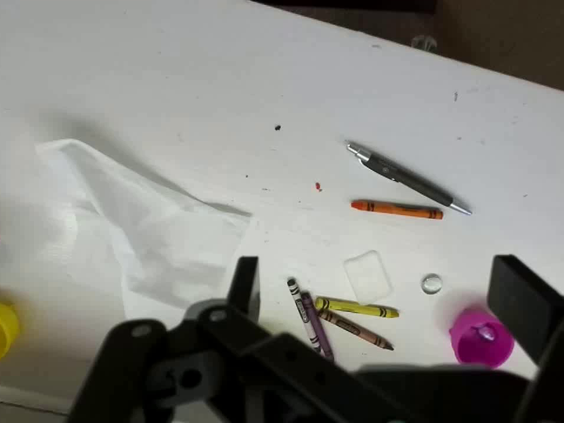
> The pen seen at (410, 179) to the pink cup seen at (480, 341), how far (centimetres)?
20.0 centimetres.
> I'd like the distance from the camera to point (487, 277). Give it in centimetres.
46.3 centimetres.
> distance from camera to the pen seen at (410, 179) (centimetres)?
42.3 centimetres.
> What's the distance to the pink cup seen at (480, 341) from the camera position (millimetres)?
465 millimetres.
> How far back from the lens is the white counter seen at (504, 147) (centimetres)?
41.8 centimetres.
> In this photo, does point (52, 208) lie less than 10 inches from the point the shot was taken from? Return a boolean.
False
